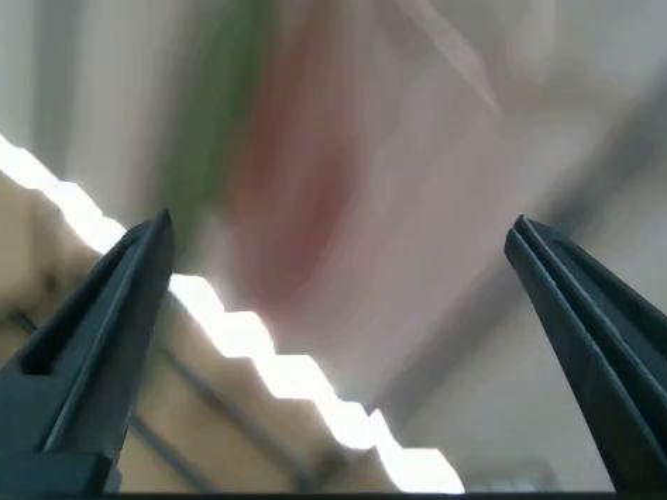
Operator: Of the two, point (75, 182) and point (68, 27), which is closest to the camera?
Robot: Point (68, 27)
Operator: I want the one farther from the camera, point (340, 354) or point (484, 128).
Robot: Point (340, 354)
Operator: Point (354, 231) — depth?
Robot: 88.6 cm
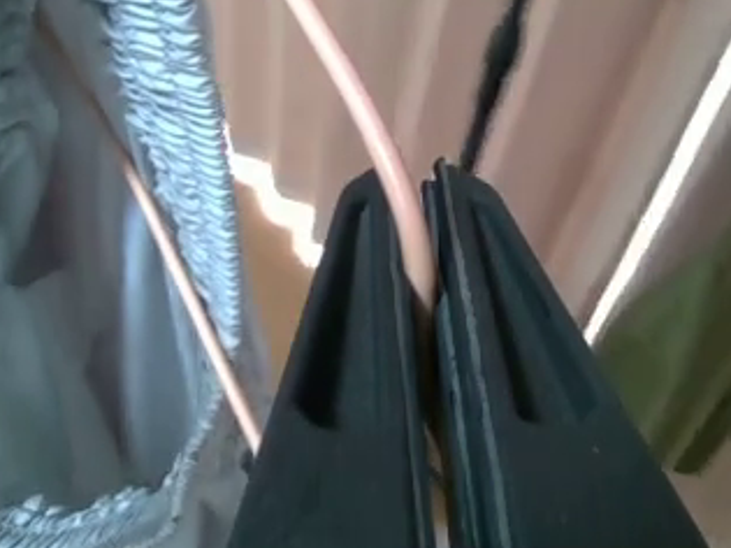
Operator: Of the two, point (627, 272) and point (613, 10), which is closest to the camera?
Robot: Point (613, 10)
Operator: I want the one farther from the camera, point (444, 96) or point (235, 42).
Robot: Point (235, 42)
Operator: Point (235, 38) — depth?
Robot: 132.0 cm
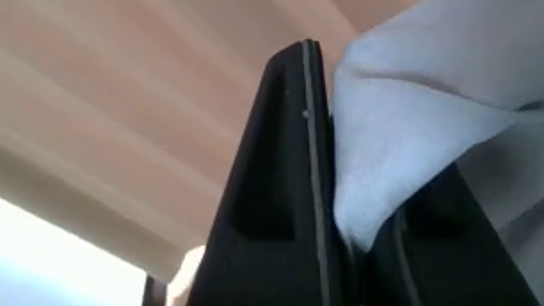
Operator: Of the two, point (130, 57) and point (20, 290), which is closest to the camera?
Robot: Point (130, 57)
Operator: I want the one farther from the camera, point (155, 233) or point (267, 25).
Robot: Point (155, 233)
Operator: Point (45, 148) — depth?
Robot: 130.5 cm
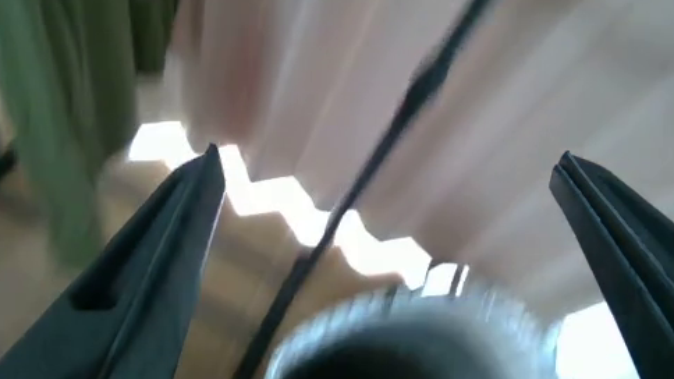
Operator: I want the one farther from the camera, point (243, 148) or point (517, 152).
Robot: Point (243, 148)
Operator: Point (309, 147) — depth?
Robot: 111.7 cm
